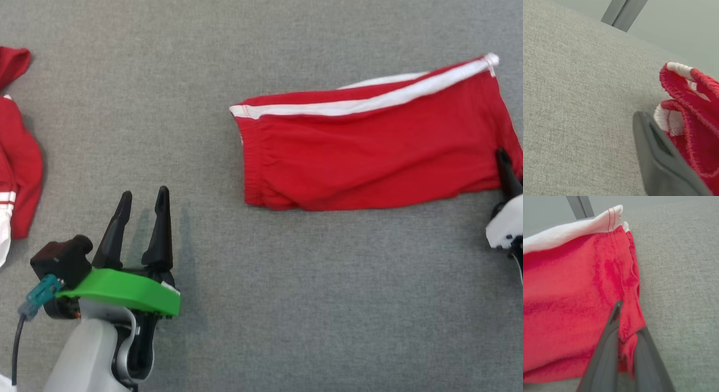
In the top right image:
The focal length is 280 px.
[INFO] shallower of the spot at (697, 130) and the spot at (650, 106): the spot at (697, 130)
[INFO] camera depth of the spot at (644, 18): 0.686 m
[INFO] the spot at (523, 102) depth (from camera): 0.174 m
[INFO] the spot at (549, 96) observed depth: 0.191 m
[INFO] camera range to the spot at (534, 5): 0.288 m
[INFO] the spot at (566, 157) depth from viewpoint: 0.163 m
